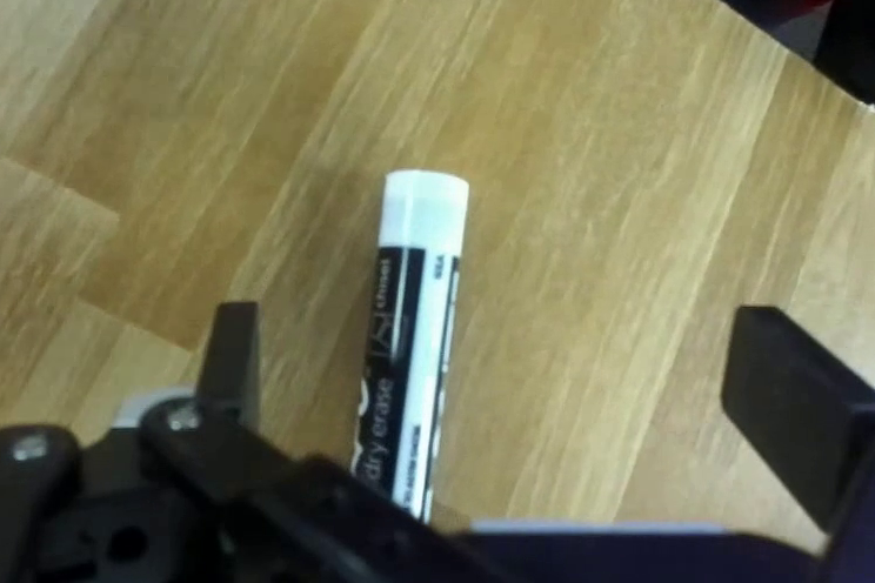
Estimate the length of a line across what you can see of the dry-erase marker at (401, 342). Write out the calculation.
Actual size ≈ 1.7 cm
Endpoints: (369, 339), (451, 348)
Size in pixels = sqrt((451 - 369)^2 + (348 - 339)^2) = 82 px
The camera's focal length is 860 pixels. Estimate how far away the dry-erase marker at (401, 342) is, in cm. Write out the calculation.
Depth = focal length * actual size / size in pixels = 860 * 1.7 / 82 = 17.8 cm
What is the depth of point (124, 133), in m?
0.182
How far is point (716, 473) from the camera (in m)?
0.217
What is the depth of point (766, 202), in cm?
23.1
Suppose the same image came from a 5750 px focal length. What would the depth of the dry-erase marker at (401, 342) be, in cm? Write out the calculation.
Depth = focal length * actual size / size in pixels = 5750 * 1.7 / 82 = 119.2 cm
